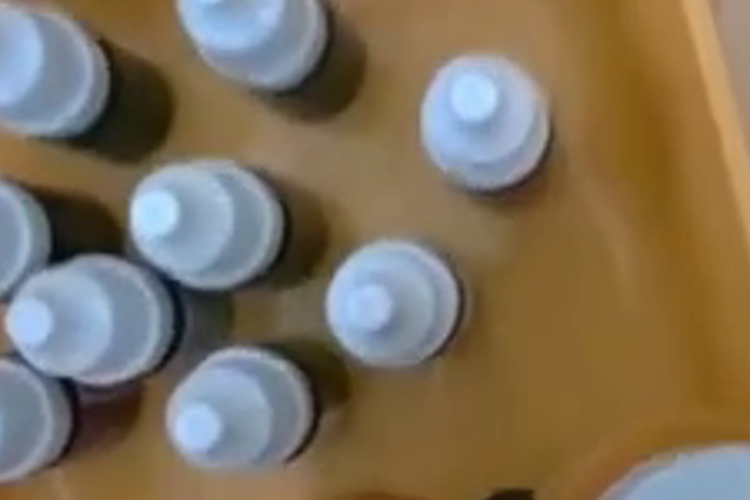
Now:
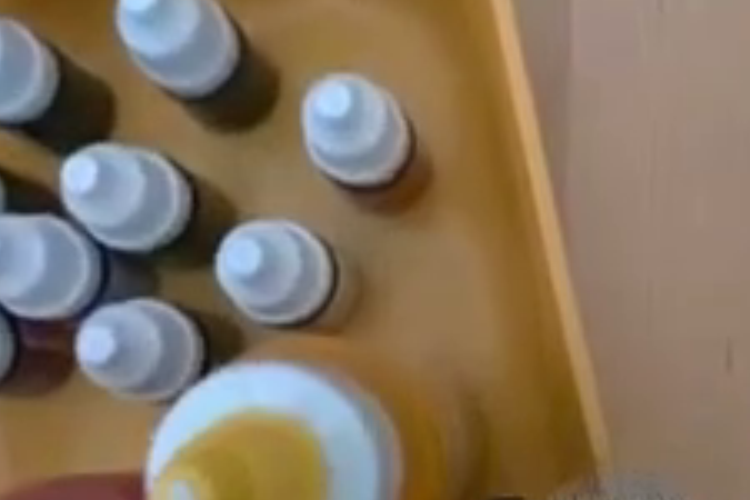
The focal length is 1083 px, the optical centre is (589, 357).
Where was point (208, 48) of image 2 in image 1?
[293, 33]
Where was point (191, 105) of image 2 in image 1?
[271, 98]
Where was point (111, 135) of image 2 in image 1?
[170, 135]
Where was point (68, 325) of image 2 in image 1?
[140, 384]
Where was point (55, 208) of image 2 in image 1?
[119, 246]
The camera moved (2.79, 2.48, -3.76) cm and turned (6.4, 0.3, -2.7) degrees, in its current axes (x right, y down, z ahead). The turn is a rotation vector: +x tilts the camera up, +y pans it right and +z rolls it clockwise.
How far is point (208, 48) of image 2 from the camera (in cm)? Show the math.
In image 1: (293, 33)
Lens distortion: small
Without the rotation = (293, 33) rotated by (-6.4, -0.3, 2.7) degrees = (307, 147)
Disparity in x = 307 − 208 = 99 px
Pixels from centre = 307 − 589 = -282 px
Depth = (focal length × move right − pixels from centre × move ahead) / disparity = (1083 × 2.79 − (-282) × (-3.76)) / 99 = (3021.57 − 1060.32) / 99 = 1961.25 / 99 = 19.8 cm
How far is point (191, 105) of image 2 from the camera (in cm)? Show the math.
In image 1: (271, 98)
Lens distortion: small
Without the rotation = (271, 98) rotated by (-6.4, -0.3, 2.7) degrees = (281, 208)
Disparity in y = 208 − 105 = 103 px
Pixels from centre = 208 − 357 = -149 px
Depth = (focal length × move down − pixels from centre × move ahead) / disparity = (1083 × 2.48 − (-149) × (-3.76)) / 103 = (2685.84 − 560.24) / 103 = 2125.6 / 103 = 20.6 cm
